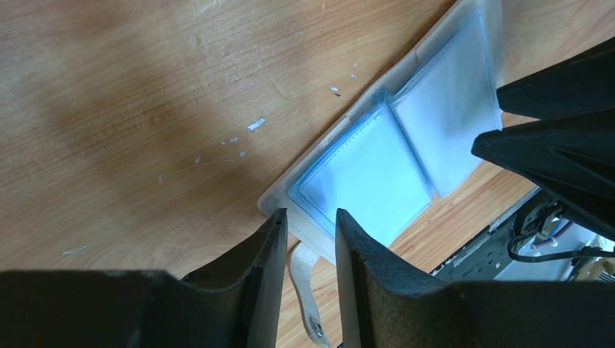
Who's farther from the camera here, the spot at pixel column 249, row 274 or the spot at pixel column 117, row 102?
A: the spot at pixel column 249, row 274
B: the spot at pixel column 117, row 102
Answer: B
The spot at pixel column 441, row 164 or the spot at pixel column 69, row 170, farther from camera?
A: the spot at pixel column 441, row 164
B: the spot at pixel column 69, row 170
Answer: A
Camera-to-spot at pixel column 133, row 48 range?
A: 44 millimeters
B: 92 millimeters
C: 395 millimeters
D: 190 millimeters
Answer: B
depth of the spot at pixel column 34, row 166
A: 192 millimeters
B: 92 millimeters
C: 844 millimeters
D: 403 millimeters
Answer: B
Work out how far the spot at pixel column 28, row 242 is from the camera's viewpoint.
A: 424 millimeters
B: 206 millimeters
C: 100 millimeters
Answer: C
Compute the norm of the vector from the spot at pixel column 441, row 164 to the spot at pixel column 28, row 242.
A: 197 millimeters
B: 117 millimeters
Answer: A
